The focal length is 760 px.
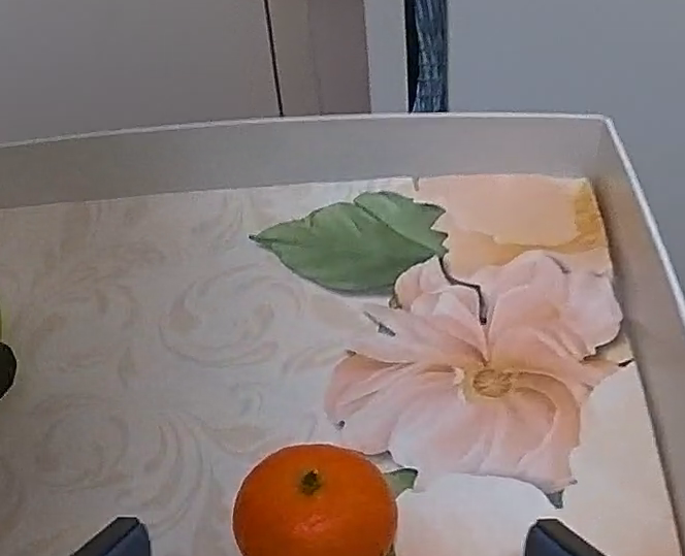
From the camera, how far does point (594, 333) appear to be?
23.8cm

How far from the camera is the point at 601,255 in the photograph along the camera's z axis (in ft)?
0.85

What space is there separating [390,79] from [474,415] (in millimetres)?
189

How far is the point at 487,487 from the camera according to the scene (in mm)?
198

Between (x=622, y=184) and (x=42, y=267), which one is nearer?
(x=622, y=184)

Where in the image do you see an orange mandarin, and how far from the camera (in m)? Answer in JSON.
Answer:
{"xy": [315, 521], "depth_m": 0.166}

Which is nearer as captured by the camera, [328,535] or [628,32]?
[328,535]

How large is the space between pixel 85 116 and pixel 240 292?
3.646 ft

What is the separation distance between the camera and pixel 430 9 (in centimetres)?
32.8

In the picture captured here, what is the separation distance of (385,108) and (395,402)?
18.1 centimetres

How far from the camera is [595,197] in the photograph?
0.920 feet

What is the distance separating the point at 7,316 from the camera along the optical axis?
0.27 m

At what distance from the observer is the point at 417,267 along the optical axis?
0.27 metres

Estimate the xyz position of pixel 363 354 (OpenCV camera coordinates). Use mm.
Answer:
(7, 24, 241)

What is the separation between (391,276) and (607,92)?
0.522 feet

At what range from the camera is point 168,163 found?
0.30 metres

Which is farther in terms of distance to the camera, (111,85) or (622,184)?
(111,85)

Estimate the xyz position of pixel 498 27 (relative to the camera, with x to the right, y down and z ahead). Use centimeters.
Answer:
(7.0, -11.3, 32.8)
